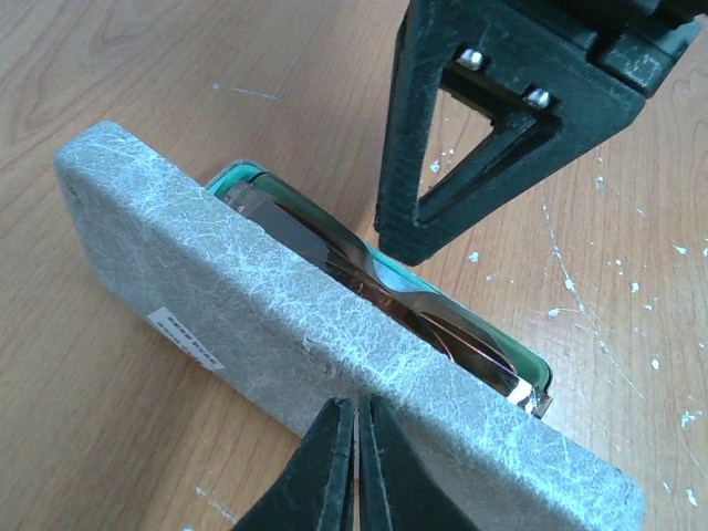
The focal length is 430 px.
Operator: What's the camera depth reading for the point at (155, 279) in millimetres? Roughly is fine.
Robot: It's roughly 116 mm from the lens.
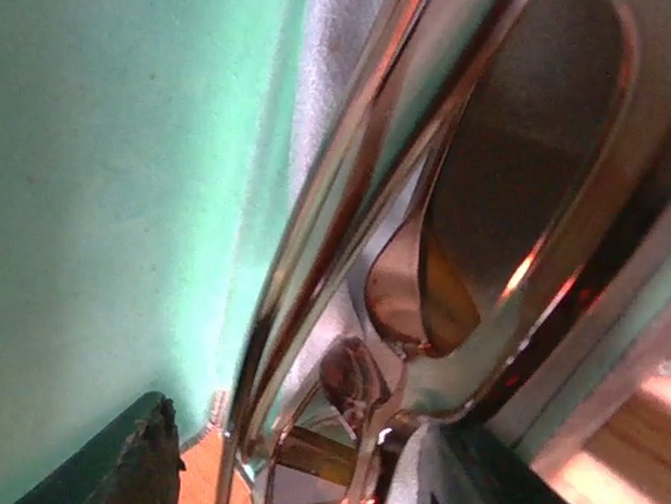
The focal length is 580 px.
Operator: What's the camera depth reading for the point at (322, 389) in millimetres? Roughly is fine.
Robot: It's roughly 103 mm from the lens.
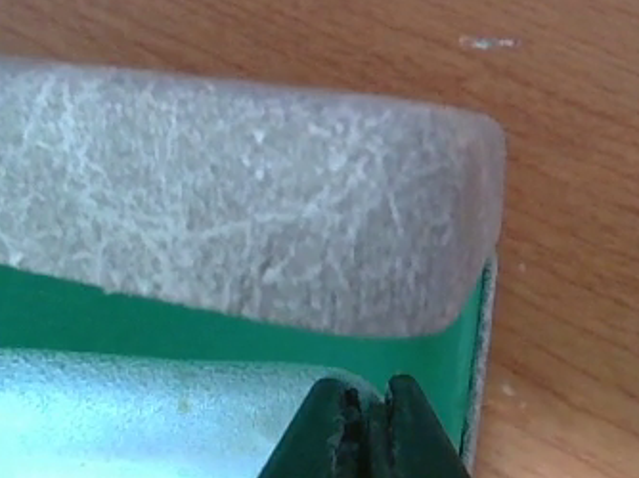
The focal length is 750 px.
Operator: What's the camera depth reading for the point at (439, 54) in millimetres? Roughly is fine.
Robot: It's roughly 132 mm from the lens.
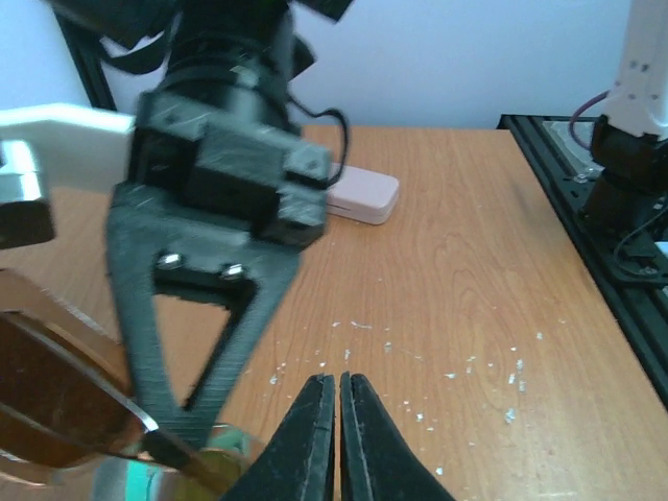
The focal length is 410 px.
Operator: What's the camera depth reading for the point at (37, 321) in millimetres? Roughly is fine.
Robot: It's roughly 115 mm from the lens.
